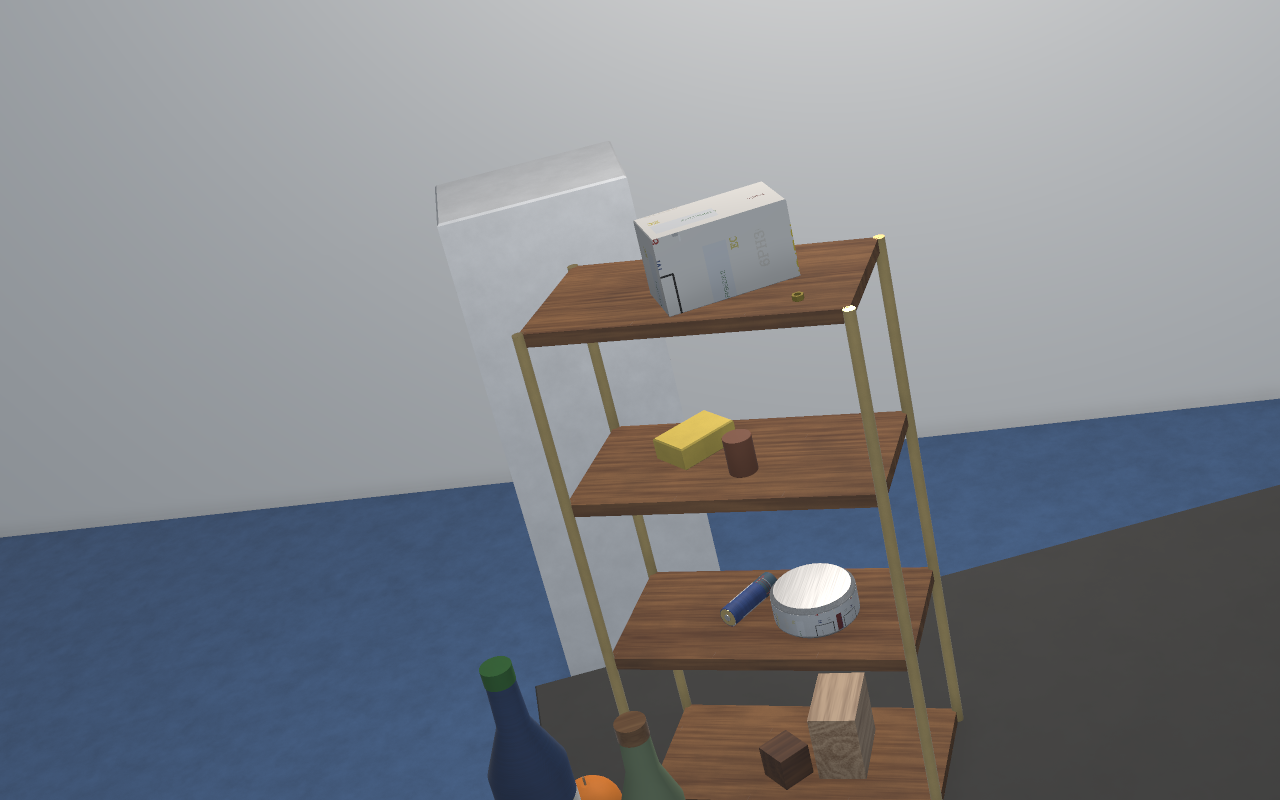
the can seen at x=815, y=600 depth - 1.48 m
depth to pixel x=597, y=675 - 1.85 m
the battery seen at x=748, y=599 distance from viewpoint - 1.54 m
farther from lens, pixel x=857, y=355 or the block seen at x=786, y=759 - the block seen at x=786, y=759
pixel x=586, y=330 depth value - 1.36 m
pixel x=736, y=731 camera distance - 1.68 m
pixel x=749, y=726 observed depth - 1.68 m
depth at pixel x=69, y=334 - 4.16 m
